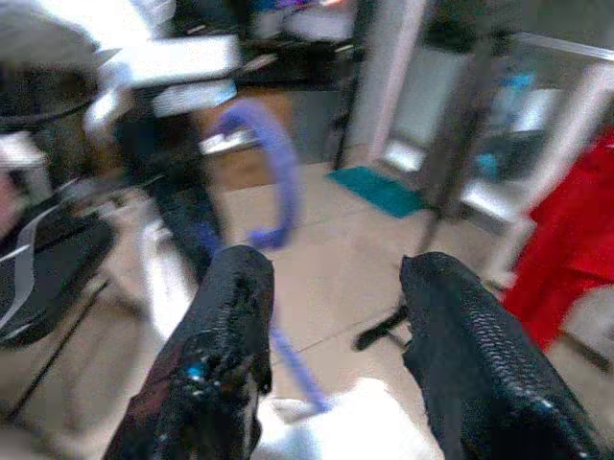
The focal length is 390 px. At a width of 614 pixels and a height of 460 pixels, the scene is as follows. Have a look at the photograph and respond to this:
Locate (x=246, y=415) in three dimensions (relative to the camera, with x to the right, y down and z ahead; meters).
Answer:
(-0.009, 0.030, 0.062)

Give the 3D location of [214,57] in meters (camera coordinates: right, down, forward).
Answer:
(-0.040, -0.075, 0.171)

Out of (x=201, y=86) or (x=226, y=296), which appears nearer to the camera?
(x=226, y=296)

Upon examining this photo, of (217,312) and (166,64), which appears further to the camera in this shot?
(166,64)

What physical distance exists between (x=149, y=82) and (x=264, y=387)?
15.4 cm

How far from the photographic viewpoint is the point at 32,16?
0.658 feet

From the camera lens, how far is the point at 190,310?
70 mm

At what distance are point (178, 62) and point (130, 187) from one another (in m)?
0.076

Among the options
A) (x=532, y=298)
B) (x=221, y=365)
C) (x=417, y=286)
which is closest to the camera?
(x=221, y=365)

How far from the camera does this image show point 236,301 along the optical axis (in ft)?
0.228

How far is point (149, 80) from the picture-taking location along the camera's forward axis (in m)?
0.171

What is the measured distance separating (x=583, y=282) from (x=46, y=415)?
1170mm

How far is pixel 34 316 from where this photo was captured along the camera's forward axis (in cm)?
68.8

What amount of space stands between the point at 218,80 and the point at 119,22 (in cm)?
6.6

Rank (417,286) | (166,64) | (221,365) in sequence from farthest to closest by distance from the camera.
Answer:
(166,64) → (417,286) → (221,365)

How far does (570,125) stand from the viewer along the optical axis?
1096 mm

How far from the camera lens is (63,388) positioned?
36.65 inches

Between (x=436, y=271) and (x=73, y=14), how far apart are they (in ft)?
0.732

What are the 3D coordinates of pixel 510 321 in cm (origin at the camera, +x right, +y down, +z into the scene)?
(3.5, 1.6, 6.6)

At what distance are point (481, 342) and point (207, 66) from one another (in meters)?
0.159

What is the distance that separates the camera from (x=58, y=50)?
8.05 inches

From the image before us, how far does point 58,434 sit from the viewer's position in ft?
2.817

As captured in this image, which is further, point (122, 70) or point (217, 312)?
point (122, 70)
